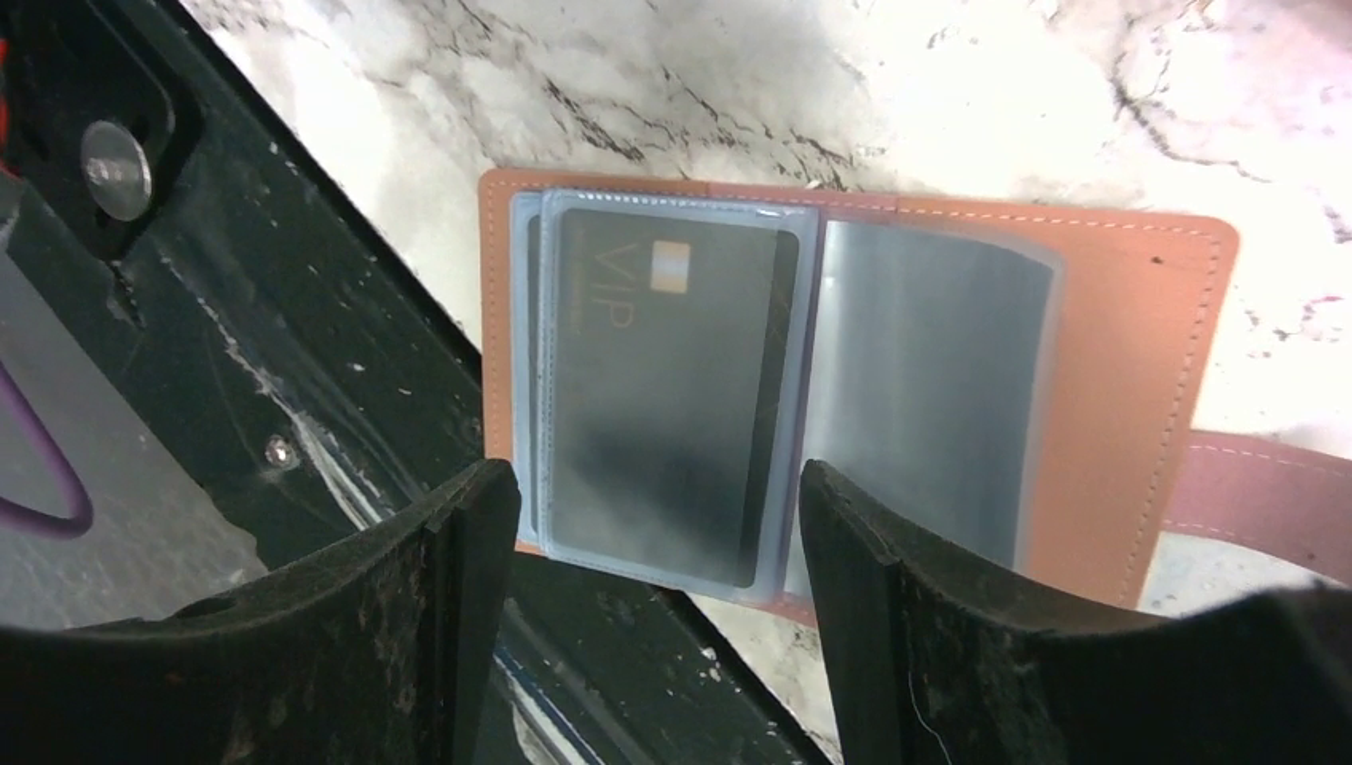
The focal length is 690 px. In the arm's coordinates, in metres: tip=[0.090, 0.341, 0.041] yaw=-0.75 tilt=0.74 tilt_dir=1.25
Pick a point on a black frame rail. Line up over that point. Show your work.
Black frame rail: pixel (319, 367)
Spot straight below the gripper: (680, 454)
Gap right in the image ~ -0.126 m
Gap up in the image ~ 0.012 m
Image right, in the arm's axes = (cos(yaw), sin(yaw)) = (cos(-0.75), sin(-0.75)) = (0.732, -0.682)
Image up, in the arm's axes = (-sin(yaw), cos(yaw)) = (0.682, 0.732)
Move = gap right * image right + gap up * image up = -0.126 * (0.732, -0.682) + 0.012 * (0.682, 0.732) = (-0.084, 0.095) m
Target = tip + move = (0.090, 0.341) + (-0.084, 0.095) = (0.006, 0.436) m
Distance to move = sqrt((-0.084)**2 + 0.095**2) = 0.127 m
Lined up already (within 0.02 m)? 0.127 >= 0.02, so no
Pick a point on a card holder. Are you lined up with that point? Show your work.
Card holder: pixel (1132, 319)
Spot straight below the gripper: (680, 454)
Gap right in the image ~ 0.090 m
Gap up in the image ~ 0.034 m
Image right, in the arm's axes = (cos(yaw), sin(yaw)) = (cos(-0.75), sin(-0.75)) = (0.732, -0.682)
Image up, in the arm's axes = (-sin(yaw), cos(yaw)) = (0.682, 0.732)
Move = gap right * image right + gap up * image up = 0.090 * (0.732, -0.682) + 0.034 * (0.682, 0.732) = (0.089, -0.036) m
Target = tip + move = (0.090, 0.341) + (0.089, -0.036) = (0.179, 0.305) m
Distance to move = sqrt(0.089**2 + (-0.036)**2) = 0.096 m
Lined up (within 0.02 m)? 0.096 >= 0.02, so no
